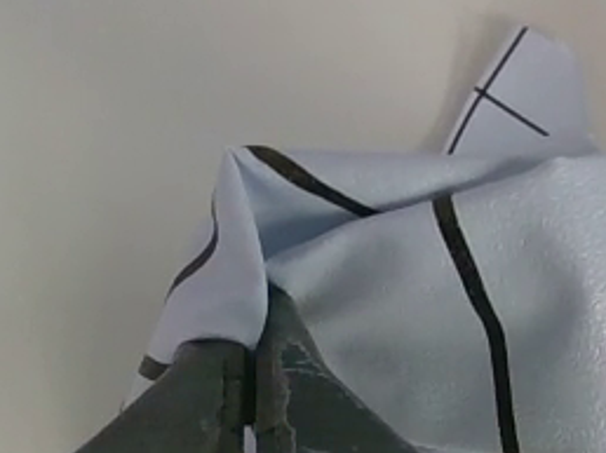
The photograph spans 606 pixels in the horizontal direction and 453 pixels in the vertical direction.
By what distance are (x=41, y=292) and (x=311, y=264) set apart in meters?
0.334

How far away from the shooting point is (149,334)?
0.450 metres

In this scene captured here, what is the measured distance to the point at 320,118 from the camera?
20.47 inches

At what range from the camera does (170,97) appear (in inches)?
19.82

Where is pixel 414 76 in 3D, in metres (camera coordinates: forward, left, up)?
(0.545, -0.066, 0.089)

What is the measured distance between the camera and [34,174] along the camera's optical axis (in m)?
0.468

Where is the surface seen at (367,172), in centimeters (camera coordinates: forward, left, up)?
(14.4, -1.0, 0.9)

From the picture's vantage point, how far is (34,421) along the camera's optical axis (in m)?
0.422

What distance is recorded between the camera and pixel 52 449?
419 millimetres

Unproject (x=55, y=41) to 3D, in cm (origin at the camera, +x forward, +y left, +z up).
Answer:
(50.1, 13.8, 10.3)

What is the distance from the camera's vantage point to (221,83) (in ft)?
1.687

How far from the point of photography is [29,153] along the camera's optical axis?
0.472 m

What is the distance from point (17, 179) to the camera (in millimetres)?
465
